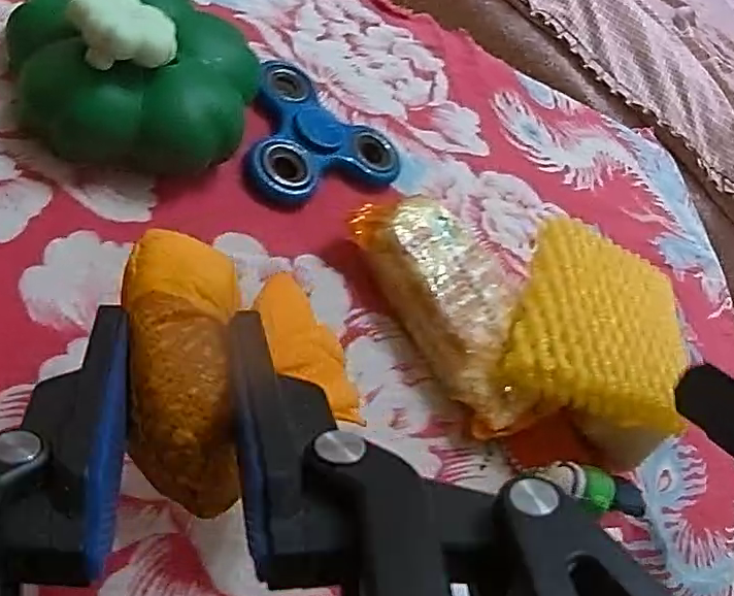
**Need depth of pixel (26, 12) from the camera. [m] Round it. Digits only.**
0.18

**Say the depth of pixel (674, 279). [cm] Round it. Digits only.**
37

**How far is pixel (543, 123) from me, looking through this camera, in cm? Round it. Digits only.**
37

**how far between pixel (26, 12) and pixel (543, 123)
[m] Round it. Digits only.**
0.30

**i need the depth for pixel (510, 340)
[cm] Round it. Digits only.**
22

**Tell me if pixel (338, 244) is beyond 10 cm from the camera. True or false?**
True.

